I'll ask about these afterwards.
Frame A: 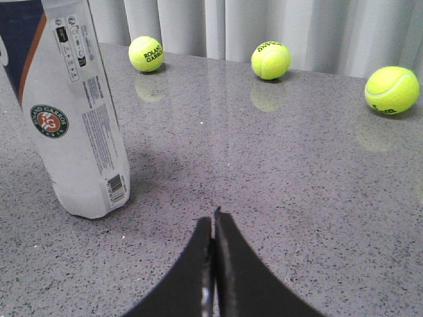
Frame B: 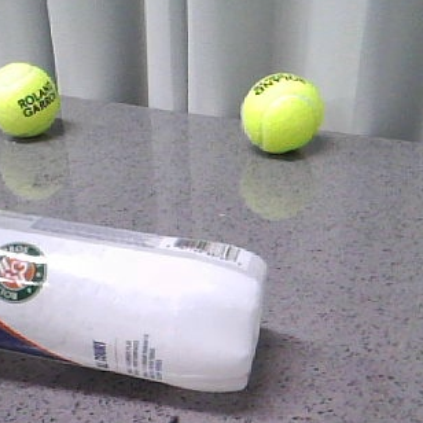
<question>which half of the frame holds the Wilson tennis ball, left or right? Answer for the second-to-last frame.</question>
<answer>left</answer>
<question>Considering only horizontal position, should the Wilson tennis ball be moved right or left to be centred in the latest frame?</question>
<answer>left</answer>
